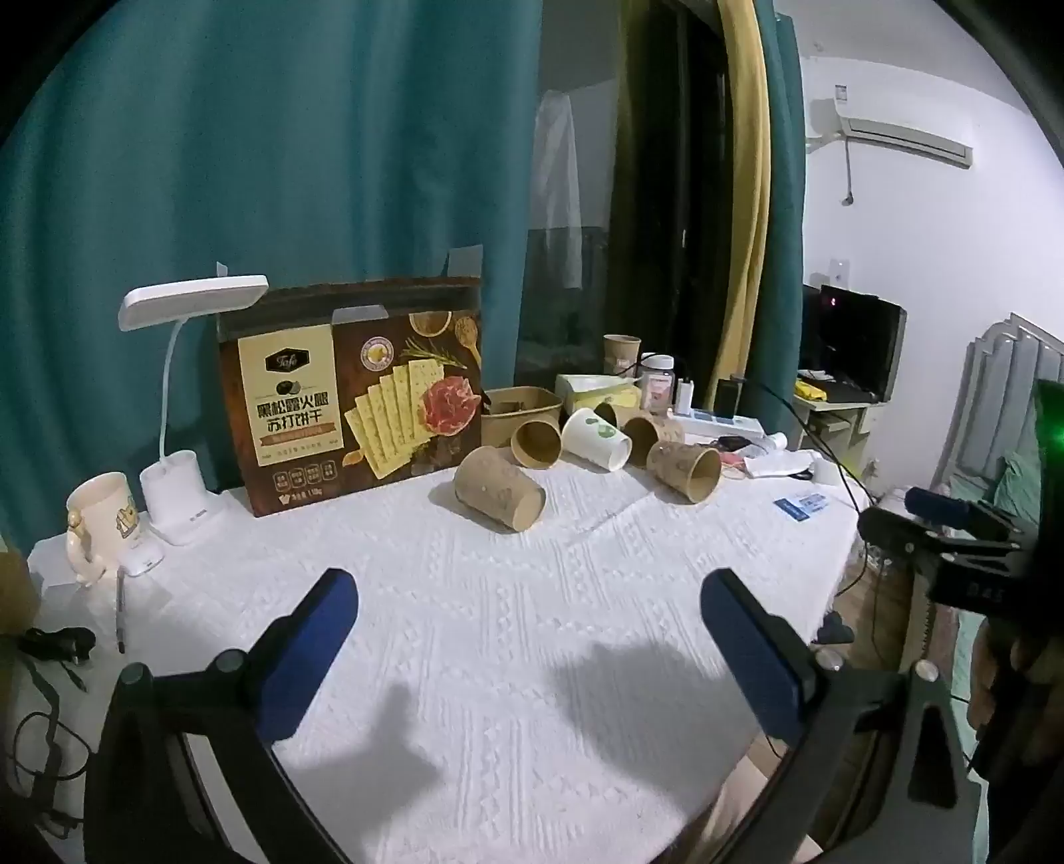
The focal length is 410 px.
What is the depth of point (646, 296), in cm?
125.0
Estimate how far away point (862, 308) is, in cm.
129.4
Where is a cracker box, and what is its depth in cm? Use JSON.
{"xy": [352, 388], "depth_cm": 44.5}
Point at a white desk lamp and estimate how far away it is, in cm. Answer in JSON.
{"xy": [183, 508], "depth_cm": 36.7}
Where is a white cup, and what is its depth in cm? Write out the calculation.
Pixel: (589, 436)
Edges: (566, 423), (629, 455)
Size in the image = √((629 − 566)² + (455 − 423)²) = 71 px
Actual size ≈ 10.3 cm
Distance from the camera = focal length × actual size ÷ size in the image = 410 × 10.3 ÷ 71 = 59.5 cm
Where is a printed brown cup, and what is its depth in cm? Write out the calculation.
Pixel: (489, 484)
Edges: (460, 463), (540, 513)
Size in the image = √((540 − 460)² + (513 − 463)²) = 94 px
Actual size ≈ 10.3 cm
Distance from the camera = focal length × actual size ÷ size in the image = 410 × 10.3 ÷ 94 = 44.9 cm
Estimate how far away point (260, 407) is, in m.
0.385
